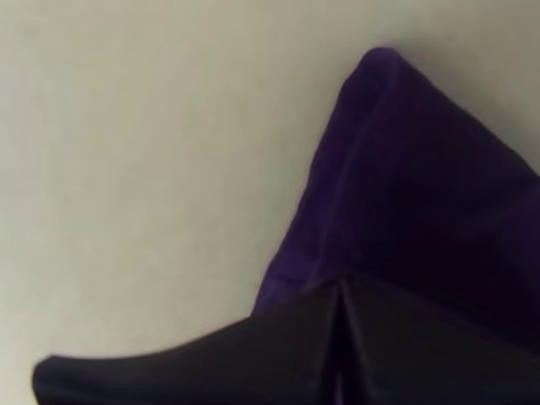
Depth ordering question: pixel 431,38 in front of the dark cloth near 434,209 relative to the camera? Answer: no
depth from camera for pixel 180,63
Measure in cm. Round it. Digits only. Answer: 15
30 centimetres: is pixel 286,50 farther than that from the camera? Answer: no
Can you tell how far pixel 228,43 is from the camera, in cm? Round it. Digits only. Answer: 16
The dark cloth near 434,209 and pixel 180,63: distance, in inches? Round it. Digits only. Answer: 4
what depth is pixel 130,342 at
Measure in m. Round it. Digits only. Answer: 0.16
